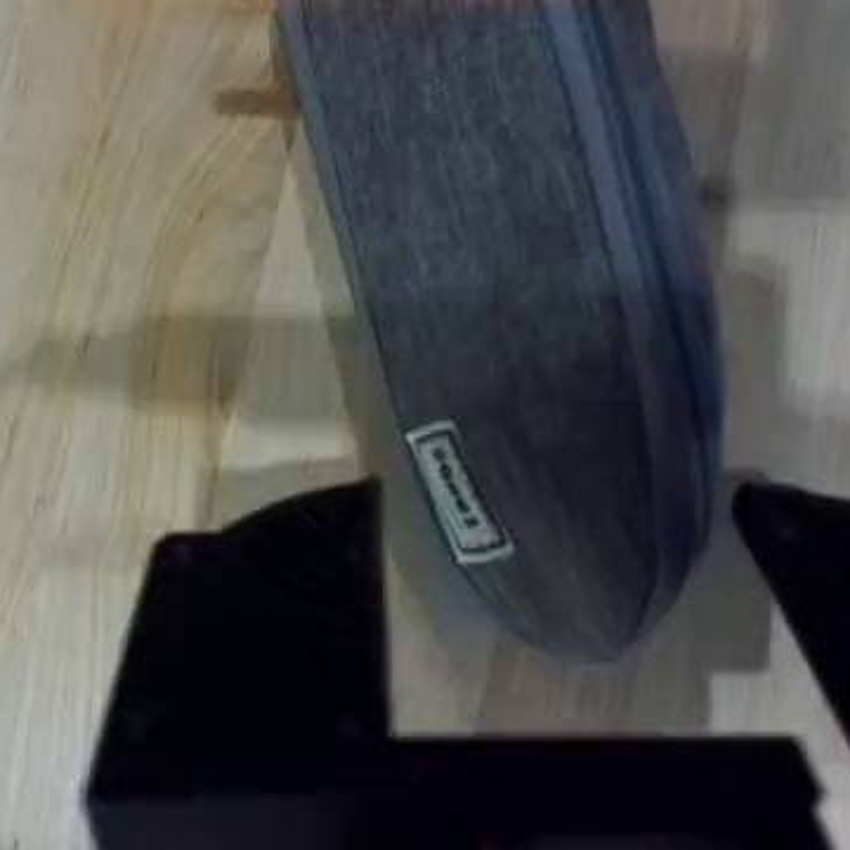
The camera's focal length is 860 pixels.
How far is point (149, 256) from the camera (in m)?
0.264
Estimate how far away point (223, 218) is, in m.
0.266
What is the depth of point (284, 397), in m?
0.263
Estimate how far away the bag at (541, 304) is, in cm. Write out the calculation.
Real size ~ 8.3 cm
Edges: (377, 348), (706, 262)
Apparent size = sqrt((706 - 377)**2 + (348 - 262)**2) = 340 px
Distance from the camera = focal length * real size / apparent size = 860 * 8.3 / 340 = 21.0 cm
